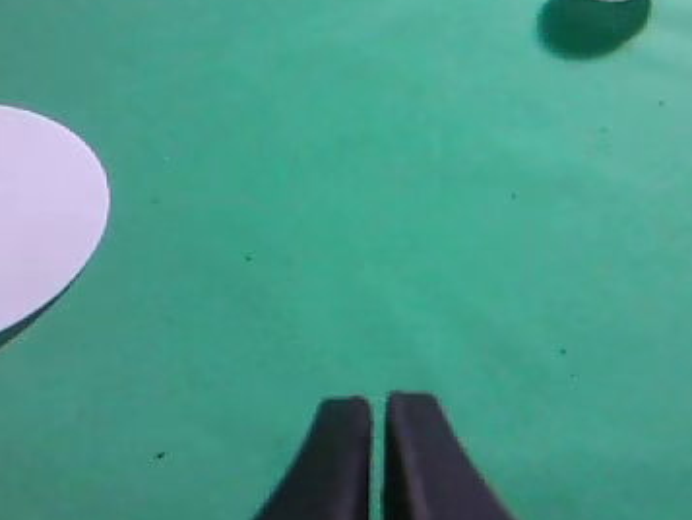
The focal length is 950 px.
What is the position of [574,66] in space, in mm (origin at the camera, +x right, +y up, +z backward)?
(86, 73, -356)

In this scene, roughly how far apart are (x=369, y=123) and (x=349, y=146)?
1.4 cm

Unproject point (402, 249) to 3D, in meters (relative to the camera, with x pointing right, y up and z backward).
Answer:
(0.018, 0.003, -0.308)

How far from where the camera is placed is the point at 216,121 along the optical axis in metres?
0.360

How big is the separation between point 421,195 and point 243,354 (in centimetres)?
8.3

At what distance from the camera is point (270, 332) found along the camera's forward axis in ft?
0.960

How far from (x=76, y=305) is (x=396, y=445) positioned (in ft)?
0.740

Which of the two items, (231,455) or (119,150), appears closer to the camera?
(231,455)

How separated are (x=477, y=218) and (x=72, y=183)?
5.66 inches

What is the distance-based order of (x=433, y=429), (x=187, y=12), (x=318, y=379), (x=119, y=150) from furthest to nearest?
(x=187, y=12) > (x=119, y=150) > (x=318, y=379) > (x=433, y=429)

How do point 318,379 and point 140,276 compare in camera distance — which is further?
point 140,276

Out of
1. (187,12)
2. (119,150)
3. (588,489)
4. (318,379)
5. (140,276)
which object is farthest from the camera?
(187,12)

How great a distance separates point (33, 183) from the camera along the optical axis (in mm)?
340

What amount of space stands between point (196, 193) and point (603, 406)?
0.157 meters

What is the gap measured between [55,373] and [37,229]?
0.059 meters

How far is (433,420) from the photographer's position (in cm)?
10.9

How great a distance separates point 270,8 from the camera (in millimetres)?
404

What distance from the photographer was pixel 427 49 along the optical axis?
14.69 inches

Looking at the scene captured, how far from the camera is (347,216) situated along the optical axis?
1.050 feet

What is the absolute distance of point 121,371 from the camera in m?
0.290

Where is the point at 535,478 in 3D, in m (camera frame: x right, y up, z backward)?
(0.050, -0.057, -0.253)

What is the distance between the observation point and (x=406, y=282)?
29.9cm

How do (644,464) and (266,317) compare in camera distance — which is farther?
(266,317)
